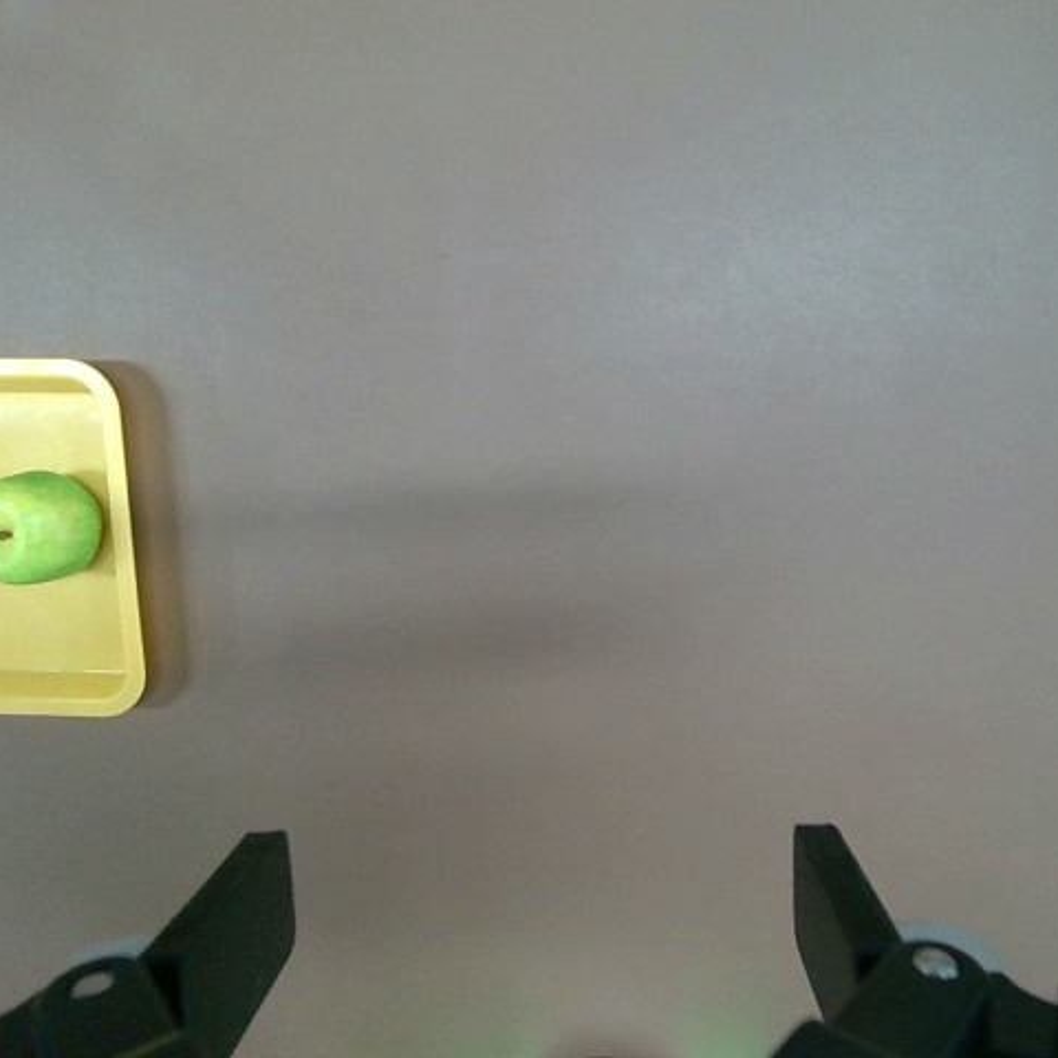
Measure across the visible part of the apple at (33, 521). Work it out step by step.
Real span: about 7.7 cm
Edges: (25, 472), (43, 582)
Apparent span = sqrt((43 - 25)^2 + (582 - 472)^2) = 111 px
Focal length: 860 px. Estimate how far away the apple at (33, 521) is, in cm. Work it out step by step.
Depth = focal length * real span / apparent span = 860 * 7.7 / 111 = 59.7 cm
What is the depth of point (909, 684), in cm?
61.9
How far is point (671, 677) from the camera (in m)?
0.630
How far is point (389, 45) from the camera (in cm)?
56.1
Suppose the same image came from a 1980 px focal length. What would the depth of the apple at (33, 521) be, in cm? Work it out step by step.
Depth = focal length * real span / apparent span = 1980 * 7.7 / 111 = 137.4 cm
